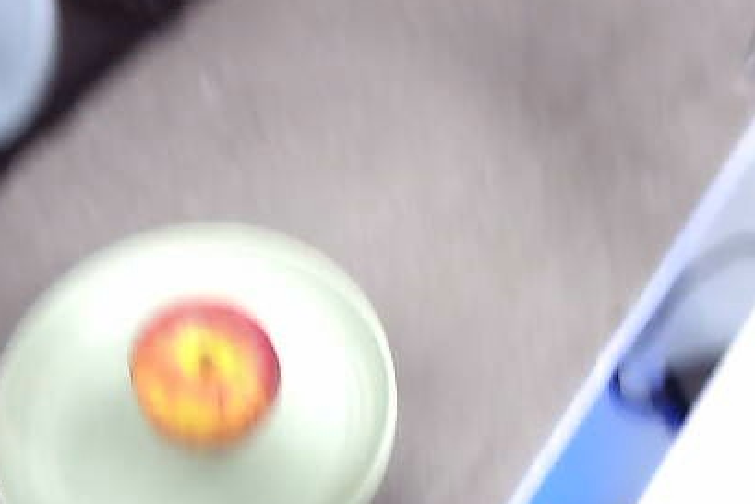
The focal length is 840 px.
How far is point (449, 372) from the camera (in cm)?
44.9
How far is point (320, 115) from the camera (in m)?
0.517
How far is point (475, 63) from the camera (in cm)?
53.2
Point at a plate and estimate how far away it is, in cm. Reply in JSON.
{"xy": [93, 490], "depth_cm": 42.3}
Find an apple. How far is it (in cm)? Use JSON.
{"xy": [203, 372], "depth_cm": 38.3}
